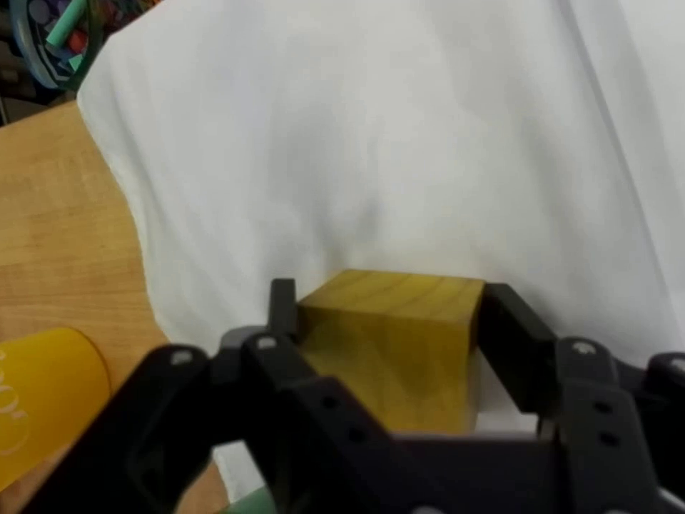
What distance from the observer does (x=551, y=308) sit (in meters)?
0.174

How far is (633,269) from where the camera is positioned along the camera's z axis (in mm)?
162

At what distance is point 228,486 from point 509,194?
18.3 cm

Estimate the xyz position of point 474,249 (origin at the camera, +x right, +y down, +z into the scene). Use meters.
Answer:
(0.044, -0.002, 0.179)

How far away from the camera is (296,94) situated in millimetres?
190

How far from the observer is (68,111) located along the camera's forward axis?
25.2 cm

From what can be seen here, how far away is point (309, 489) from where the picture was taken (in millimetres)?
86

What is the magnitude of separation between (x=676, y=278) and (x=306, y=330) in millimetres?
109

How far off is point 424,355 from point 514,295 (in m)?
0.033

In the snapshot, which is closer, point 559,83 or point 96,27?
point 559,83

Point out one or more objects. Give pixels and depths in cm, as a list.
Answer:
- yellow block (387, 364): 15.2 cm

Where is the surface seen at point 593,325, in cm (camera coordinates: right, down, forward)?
(7.8, 2.1, 17.0)

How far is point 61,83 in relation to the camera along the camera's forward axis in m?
1.250

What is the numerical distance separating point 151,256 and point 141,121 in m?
0.060

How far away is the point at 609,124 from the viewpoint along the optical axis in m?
0.159

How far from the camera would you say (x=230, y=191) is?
21.1 centimetres

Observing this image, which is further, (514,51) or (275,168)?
(275,168)
